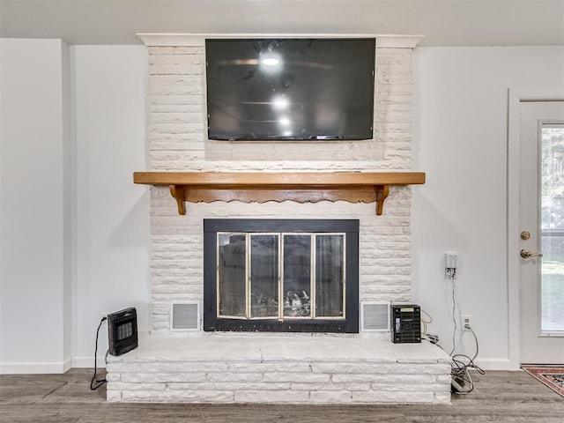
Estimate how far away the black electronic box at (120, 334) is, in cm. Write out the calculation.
Opposite edges: (121, 309), (123, 354)
Actual size ≈ 28.1 cm
Apparent size = √((123 − 121)² + (354 − 309)²) = 45 px
Focal length ≈ 330 px
Distance = focal length × actual size ÷ apparent size = 330 × 28.1 ÷ 45 = 206.1 cm
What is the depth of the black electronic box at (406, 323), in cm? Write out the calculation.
Opposite edges: (406, 303), (406, 343)
Actual size ≈ 26.3 cm
Apparent size = 343 − 303 = 40 px
Distance = focal length × actual size ÷ apparent size = 330 × 26.3 ÷ 40 = 217.0 cm
